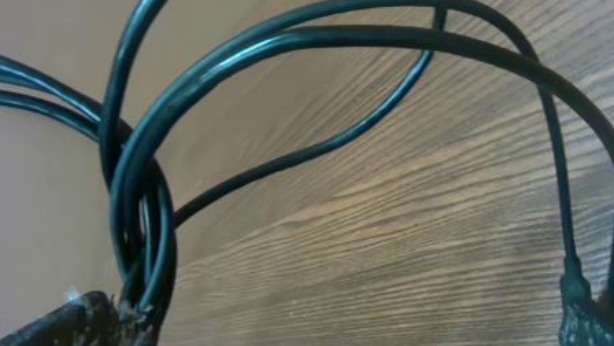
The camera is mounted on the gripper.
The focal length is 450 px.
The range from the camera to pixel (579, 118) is 9.4 inches.
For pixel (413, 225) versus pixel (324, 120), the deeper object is pixel (324, 120).
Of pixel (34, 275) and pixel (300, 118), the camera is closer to pixel (300, 118).
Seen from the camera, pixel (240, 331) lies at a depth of 18.5 inches.
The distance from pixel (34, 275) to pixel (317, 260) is 30.9 inches.
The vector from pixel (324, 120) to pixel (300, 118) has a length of 1.8 inches.
